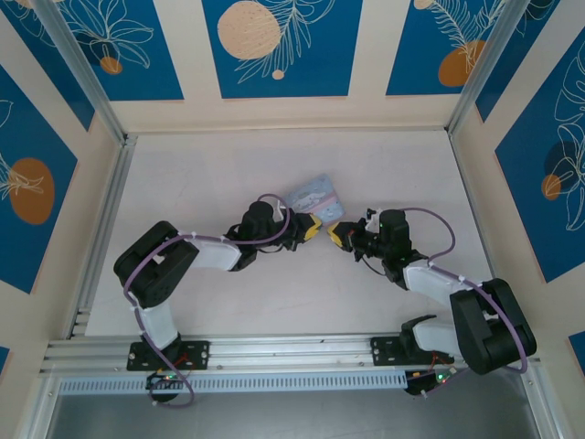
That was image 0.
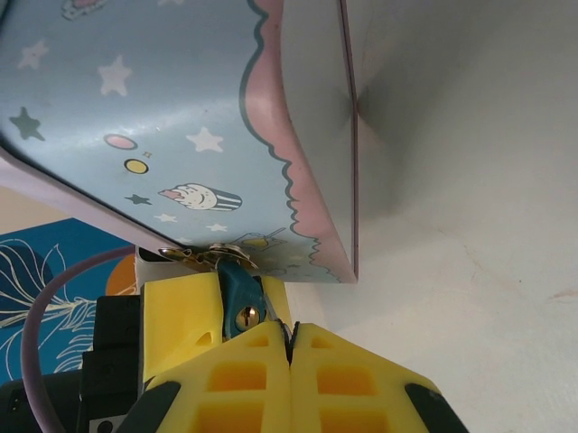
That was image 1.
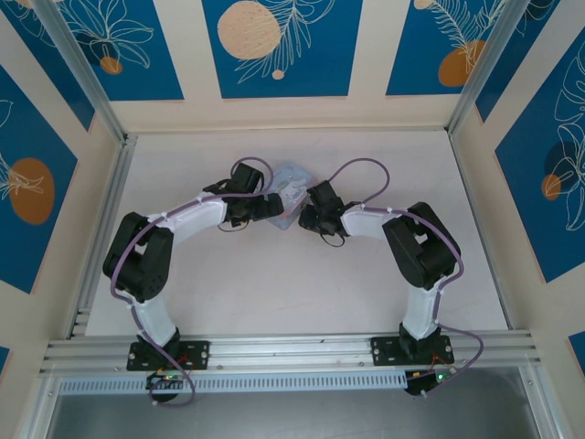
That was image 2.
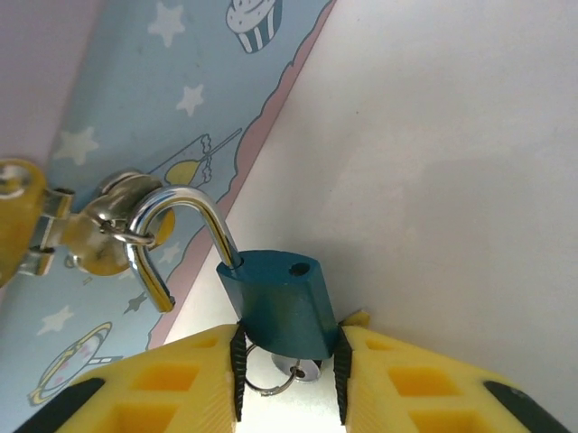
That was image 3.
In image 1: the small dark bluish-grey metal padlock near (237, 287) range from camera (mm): 109
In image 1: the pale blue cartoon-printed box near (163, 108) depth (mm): 63
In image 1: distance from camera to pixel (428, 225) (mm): 199
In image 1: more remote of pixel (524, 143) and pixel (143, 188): pixel (524, 143)
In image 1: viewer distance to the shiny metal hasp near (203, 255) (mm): 132
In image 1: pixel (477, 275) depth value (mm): 174
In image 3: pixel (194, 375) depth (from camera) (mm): 70
